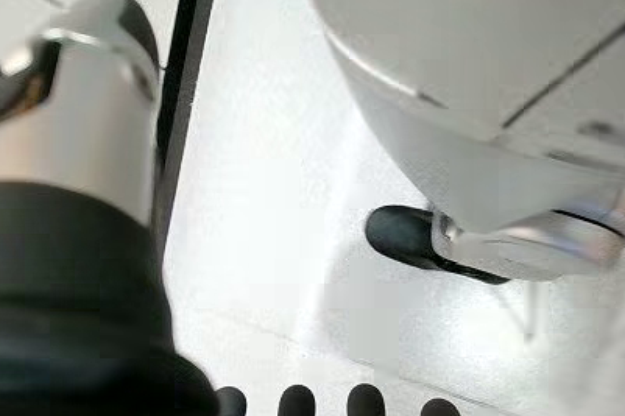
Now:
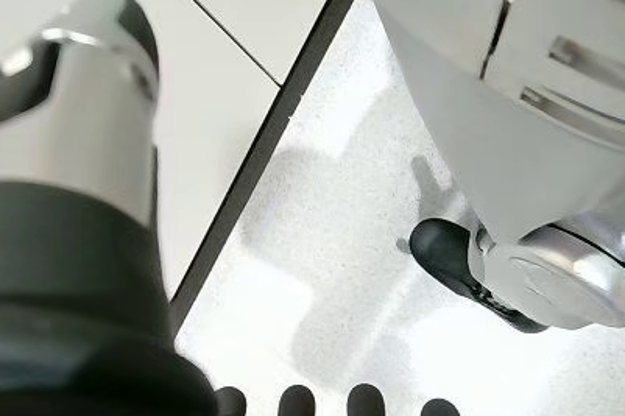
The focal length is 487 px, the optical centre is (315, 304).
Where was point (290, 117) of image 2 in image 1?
[195, 87]
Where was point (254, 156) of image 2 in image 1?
[175, 128]
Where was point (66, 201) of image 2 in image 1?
on the gripper
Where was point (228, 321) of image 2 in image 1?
[195, 292]
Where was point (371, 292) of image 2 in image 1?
[314, 222]
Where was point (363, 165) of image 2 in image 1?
[274, 110]
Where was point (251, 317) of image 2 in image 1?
[215, 281]
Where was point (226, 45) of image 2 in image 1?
hidden
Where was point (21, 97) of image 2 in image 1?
on the gripper
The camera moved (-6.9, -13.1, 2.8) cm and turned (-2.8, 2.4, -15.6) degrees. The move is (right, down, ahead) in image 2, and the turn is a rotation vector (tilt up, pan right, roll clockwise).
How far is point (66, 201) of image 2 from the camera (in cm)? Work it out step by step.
In image 1: it moves with the camera, so can't triangulate
Depth ≈ 6.1 cm
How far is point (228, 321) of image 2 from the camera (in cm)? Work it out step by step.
In image 1: (195, 292)
Lens distortion: small
Without the rotation = (195, 292) rotated by (2.8, -2.4, 15.6) degrees = (184, 233)
Shift in y = 233 − 321 = -88 px
Pixels from centre = 233 − 304 = -71 px
Depth = (focal length × move down − pixels from centre × move ahead) / shift = (487 × (-13.1) − (-71) × 2.8) / (-88) = (-6379.7 − (-198.8)) / (-88) = -6180.9 / (-88) = 70.2 cm
